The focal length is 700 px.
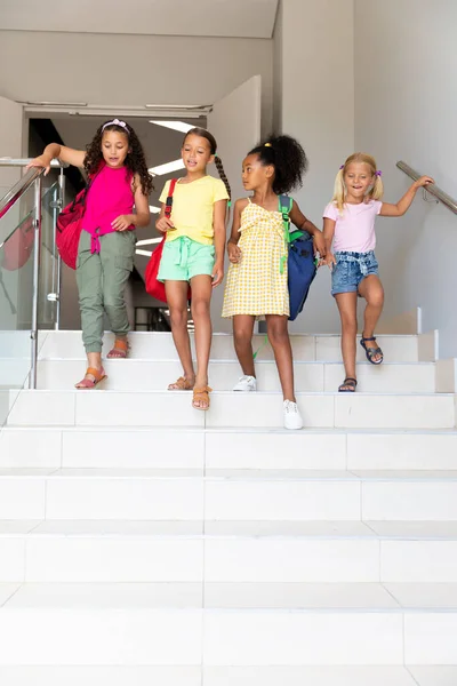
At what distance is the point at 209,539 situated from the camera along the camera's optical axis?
209 cm

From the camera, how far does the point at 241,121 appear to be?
5.55 metres

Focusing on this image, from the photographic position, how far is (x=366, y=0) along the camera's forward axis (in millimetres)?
5043

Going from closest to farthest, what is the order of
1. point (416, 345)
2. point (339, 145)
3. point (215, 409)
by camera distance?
point (215, 409) < point (416, 345) < point (339, 145)

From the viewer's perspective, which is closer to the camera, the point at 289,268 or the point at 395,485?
the point at 395,485

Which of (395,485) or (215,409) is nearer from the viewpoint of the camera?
(395,485)

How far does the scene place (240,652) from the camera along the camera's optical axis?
1.78 metres

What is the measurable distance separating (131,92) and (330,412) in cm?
417

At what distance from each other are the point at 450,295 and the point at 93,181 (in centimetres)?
177

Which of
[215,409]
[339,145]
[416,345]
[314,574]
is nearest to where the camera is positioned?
[314,574]

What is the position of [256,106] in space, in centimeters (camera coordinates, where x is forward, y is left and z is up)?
(542, -22, 184)

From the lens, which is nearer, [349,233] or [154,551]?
[154,551]

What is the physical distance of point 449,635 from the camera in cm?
179

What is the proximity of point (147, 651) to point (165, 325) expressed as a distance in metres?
19.2

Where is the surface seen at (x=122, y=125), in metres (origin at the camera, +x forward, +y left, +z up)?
(3.18, 0.48, 0.99)

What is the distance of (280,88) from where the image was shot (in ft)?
18.2

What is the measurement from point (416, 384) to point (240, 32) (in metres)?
4.08

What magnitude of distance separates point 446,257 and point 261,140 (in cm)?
279

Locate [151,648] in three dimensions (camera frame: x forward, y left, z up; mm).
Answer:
(1777, 197, -781)

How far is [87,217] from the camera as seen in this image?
3.21 metres

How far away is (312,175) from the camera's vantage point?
216 inches

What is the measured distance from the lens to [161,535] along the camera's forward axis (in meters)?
2.11

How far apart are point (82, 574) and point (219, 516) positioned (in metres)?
0.50
